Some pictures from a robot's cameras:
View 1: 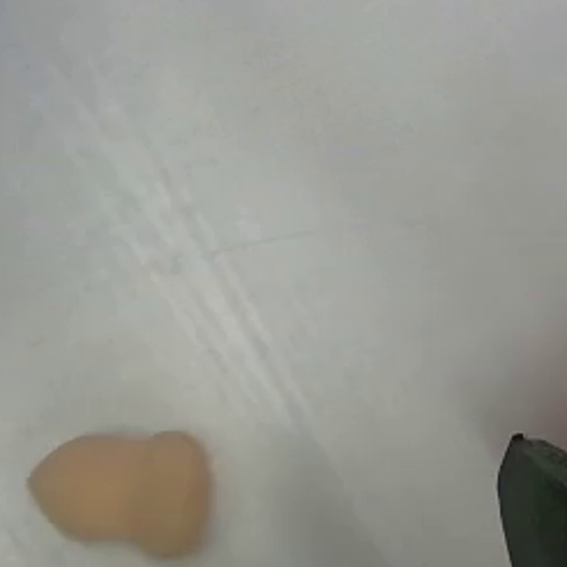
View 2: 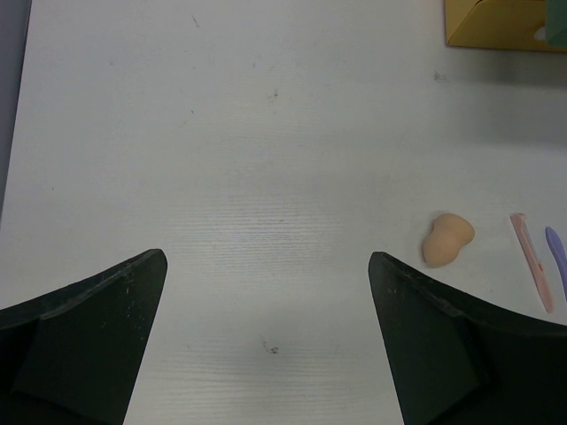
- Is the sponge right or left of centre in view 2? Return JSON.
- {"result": "right"}
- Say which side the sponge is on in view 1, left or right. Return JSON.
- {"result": "left"}
